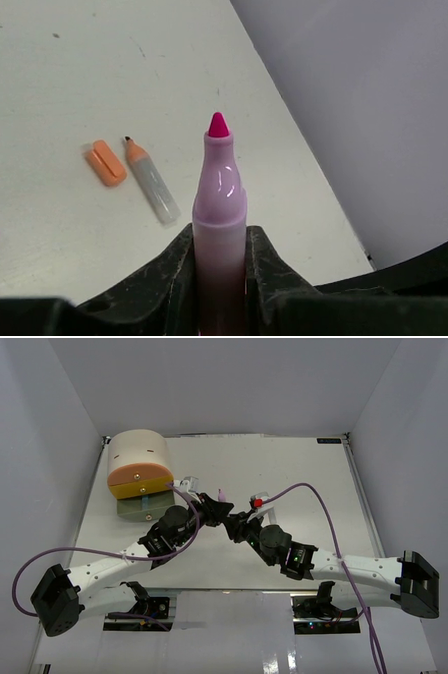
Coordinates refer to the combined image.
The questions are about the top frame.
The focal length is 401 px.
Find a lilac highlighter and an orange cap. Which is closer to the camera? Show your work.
Lilac highlighter: at (219, 200), depth ~ 10.1 cm
Orange cap: at (106, 161), depth ~ 38.9 cm
Compare the depths: 10.1 < 38.9
Closer: lilac highlighter
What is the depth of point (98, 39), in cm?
47.3
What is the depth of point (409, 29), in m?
0.629
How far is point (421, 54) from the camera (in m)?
0.626
